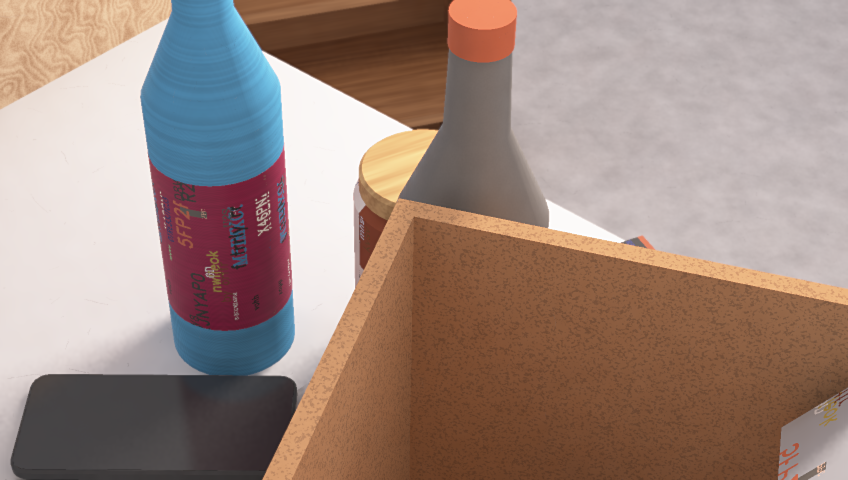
- farther object (the spot at pixel <78, 477> | the spot at pixel <488, 333>): the spot at pixel <78, 477>
- the phone at pixel <152, 426>-to-spot at pixel <617, 26> depth gap: 1774 mm
- the spot at pixel <339, 298> camera distance: 922 mm
